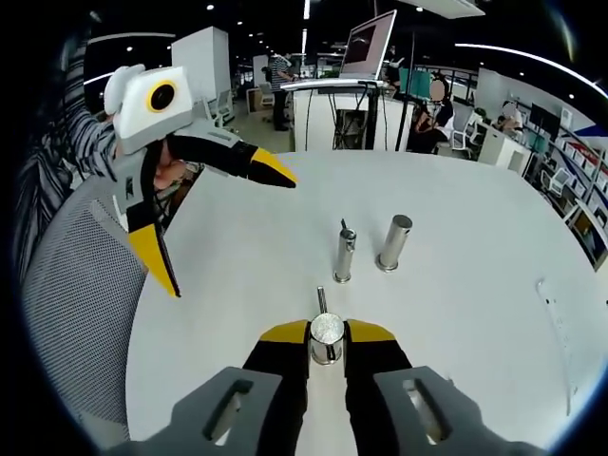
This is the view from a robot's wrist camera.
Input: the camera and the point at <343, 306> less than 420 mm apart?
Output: yes
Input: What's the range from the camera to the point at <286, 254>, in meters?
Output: 0.225 m
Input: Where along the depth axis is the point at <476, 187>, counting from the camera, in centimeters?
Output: 36.0 cm
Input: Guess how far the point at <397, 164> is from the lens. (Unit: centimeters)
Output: 40.2 cm
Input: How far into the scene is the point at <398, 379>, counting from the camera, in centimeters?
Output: 4.8 cm
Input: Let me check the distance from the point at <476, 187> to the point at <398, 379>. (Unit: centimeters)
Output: 50.0 cm
